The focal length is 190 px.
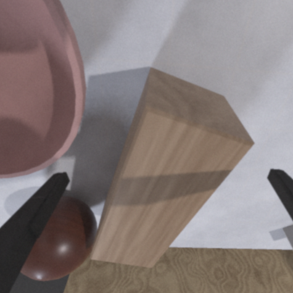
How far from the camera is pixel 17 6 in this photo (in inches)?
4.09

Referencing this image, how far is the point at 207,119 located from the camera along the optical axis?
87 millimetres

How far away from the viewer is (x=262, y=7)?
0.318ft

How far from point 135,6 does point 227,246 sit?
0.284 meters

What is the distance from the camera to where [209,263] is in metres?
0.569

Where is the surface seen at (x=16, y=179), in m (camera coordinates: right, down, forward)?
(-0.118, 0.030, 0.192)

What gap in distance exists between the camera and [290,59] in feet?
0.363

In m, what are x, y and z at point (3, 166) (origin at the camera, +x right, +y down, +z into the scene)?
(-0.086, 0.012, 0.128)

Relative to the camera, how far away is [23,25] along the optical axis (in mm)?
109

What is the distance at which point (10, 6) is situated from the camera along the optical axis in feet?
0.342

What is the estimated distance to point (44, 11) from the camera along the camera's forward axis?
0.098 metres

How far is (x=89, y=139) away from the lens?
6.25 inches

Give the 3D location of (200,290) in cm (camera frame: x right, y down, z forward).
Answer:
(14.9, 38.6, 51.8)
